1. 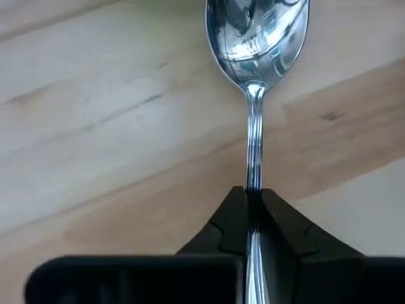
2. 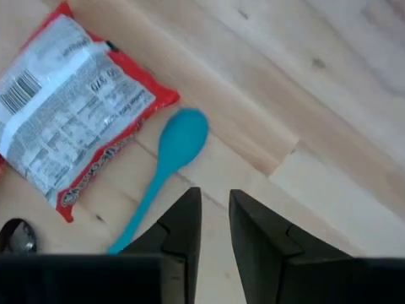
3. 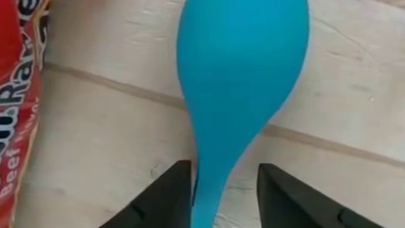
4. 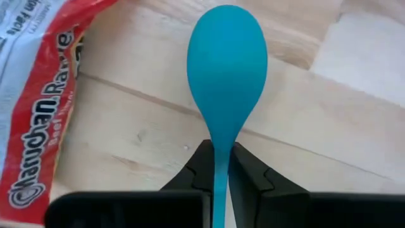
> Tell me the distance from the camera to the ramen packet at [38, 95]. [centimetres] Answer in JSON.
{"value_cm": 8.7}
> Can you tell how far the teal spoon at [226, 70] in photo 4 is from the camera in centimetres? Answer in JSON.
{"value_cm": 9.6}
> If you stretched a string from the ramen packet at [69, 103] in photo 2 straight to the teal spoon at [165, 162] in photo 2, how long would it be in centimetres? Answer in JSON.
{"value_cm": 8.9}
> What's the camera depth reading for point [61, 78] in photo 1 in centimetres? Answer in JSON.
{"value_cm": 12.4}
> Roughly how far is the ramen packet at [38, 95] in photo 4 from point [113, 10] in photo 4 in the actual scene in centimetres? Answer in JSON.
{"value_cm": 5.5}
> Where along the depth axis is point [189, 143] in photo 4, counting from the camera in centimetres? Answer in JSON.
{"value_cm": 12.5}
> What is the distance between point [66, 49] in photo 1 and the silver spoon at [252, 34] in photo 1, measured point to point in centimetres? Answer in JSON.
{"value_cm": 8.0}
